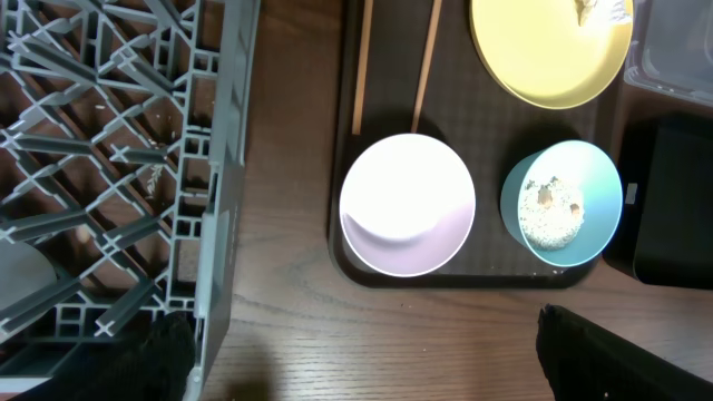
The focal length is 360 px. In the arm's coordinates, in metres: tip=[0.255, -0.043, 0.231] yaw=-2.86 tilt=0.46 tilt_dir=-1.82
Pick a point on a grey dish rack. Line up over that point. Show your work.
Grey dish rack: at (107, 74)
Where the gripper would land: (292, 221)
Offset right in the image: about -0.141 m
Offset up in the image: about 0.117 m
Image right, in the arm's axes = (cos(yaw), sin(yaw)) = (cos(-2.86), sin(-2.86)) = (-0.961, -0.278)
Image up, in the arm's axes = (-sin(yaw), cos(yaw)) = (0.278, -0.961)
Move = offset right * image right + offset up * image up = -0.141 * (-0.961, -0.278) + 0.117 * (0.278, -0.961) = (0.168, -0.073) m
Target = tip + move = (0.255, -0.043) + (0.168, -0.073) = (0.423, -0.116) m
Distance to move = sqrt(0.168^2 + (-0.073)^2) = 0.183 m
Already lined up (within 0.02 m)? 0.183 >= 0.02, so no
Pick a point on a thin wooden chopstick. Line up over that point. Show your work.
Thin wooden chopstick: at (425, 74)
Where the gripper would land: (292, 221)
Offset right in the image: about 0.122 m
Offset up in the image: about 0.138 m
Image right, in the arm's axes = (cos(yaw), sin(yaw)) = (cos(-2.86), sin(-2.86)) = (-0.961, -0.278)
Image up, in the arm's axes = (-sin(yaw), cos(yaw)) = (0.278, -0.961)
Move = offset right * image right + offset up * image up = 0.122 * (-0.961, -0.278) + 0.138 * (0.278, -0.961) = (-0.079, -0.167) m
Target = tip + move = (0.255, -0.043) + (-0.079, -0.167) = (0.176, -0.210) m
Distance to move = sqrt((-0.079)^2 + (-0.167)^2) = 0.185 m
Already lined up (within 0.02 m)? 0.185 >= 0.02, so no
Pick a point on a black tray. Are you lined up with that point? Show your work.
Black tray: at (494, 128)
Where the gripper would land: (292, 221)
Offset right in the image: about 0.199 m
Offset up in the image: about 0.091 m
Image right, in the arm's axes = (cos(yaw), sin(yaw)) = (cos(-2.86), sin(-2.86)) = (-0.961, -0.278)
Image up, in the arm's axes = (-sin(yaw), cos(yaw)) = (0.278, -0.961)
Move = offset right * image right + offset up * image up = 0.199 * (-0.961, -0.278) + 0.091 * (0.278, -0.961) = (-0.166, -0.143) m
Target = tip + move = (0.255, -0.043) + (-0.166, -0.143) = (0.089, -0.186) m
Distance to move = sqrt((-0.166)^2 + (-0.143)^2) = 0.219 m
Lined up (within 0.02 m)? 0.219 >= 0.02, so no
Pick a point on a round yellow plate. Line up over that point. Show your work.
Round yellow plate: at (553, 59)
Where the gripper would land: (292, 221)
Offset right in the image: about 0.264 m
Offset up in the image: about 0.165 m
Image right, in the arm's axes = (cos(yaw), sin(yaw)) = (cos(-2.86), sin(-2.86)) = (-0.961, -0.278)
Image up, in the arm's axes = (-sin(yaw), cos(yaw)) = (0.278, -0.961)
Move = offset right * image right + offset up * image up = 0.264 * (-0.961, -0.278) + 0.165 * (0.278, -0.961) = (-0.208, -0.232) m
Target = tip + move = (0.255, -0.043) + (-0.208, -0.232) = (0.047, -0.275) m
Distance to move = sqrt((-0.208)^2 + (-0.232)^2) = 0.312 m
Already lined up (within 0.02 m)? 0.312 >= 0.02, so no
